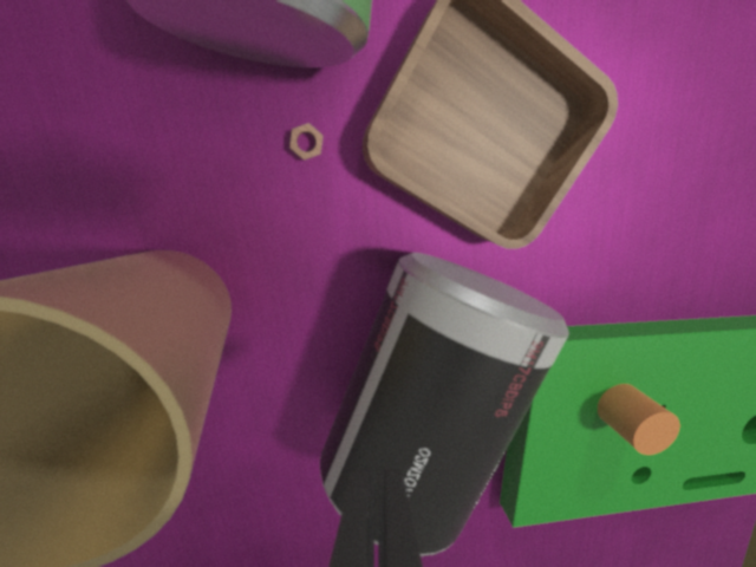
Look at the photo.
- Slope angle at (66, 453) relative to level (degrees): 83 degrees
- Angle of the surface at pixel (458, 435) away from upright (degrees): 83 degrees
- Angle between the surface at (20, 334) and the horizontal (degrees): 83 degrees
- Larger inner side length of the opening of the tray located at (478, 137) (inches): 3.2 inches
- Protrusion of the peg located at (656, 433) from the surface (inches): 1.0 inches
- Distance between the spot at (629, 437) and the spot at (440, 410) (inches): 5.0 inches
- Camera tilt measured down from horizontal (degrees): 71 degrees
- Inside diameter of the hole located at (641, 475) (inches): 0.6 inches
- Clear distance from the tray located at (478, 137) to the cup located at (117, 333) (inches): 3.3 inches
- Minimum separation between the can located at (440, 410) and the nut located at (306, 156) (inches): 2.2 inches
